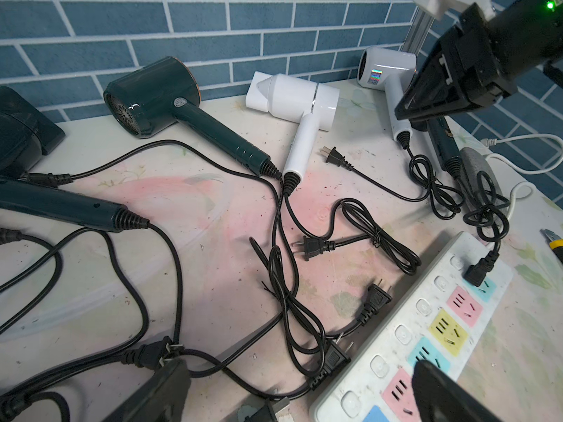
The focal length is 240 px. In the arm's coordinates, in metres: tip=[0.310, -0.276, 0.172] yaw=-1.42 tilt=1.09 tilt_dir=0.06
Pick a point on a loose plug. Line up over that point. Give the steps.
Loose plug: pixel (332, 359)
Going straight down, the gripper lands at: (271, 385)
Gap right in the image ~ 0.058 m
Gap up in the image ~ 0.021 m
Image right, in the arm's axes = (cos(yaw), sin(yaw)) = (cos(-1.42), sin(-1.42)) = (0.150, -0.989)
Image up, in the arm's axes = (-sin(yaw), cos(yaw)) = (0.989, 0.150)
Move = gap right * image right + gap up * image up = 0.058 * (0.150, -0.989) + 0.021 * (0.989, 0.150) = (0.029, -0.054) m
Goal = tip + move = (0.310, -0.276) + (0.029, -0.054) = (0.339, -0.330) m
Length of the move = sqrt(0.029**2 + (-0.054)**2) = 0.061 m
Lined up already (within 0.02 m)? 0.061 >= 0.02, so no
